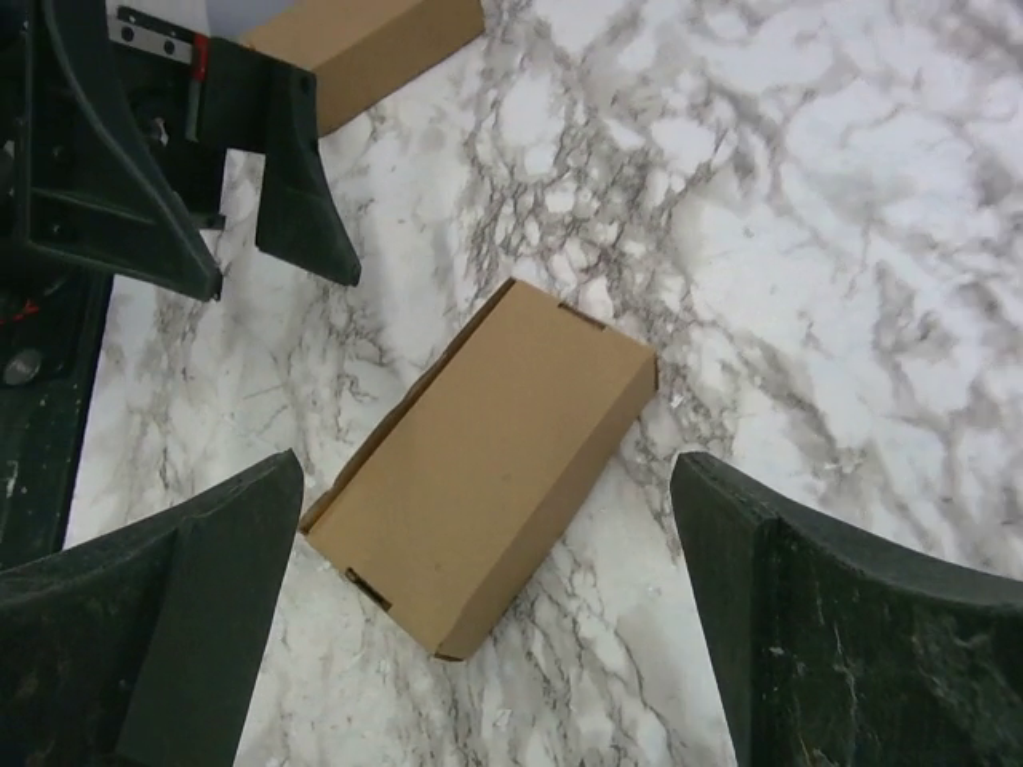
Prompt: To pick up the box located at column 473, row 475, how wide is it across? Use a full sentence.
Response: The breadth of the box located at column 473, row 475 is about 4.3 inches.

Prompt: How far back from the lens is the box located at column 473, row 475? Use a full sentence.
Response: From the viewpoint of this photo, the box located at column 473, row 475 is 12.2 inches away.

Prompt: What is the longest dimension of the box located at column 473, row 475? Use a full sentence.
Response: Tip to tip, the box located at column 473, row 475 measures about 7.0 inches.

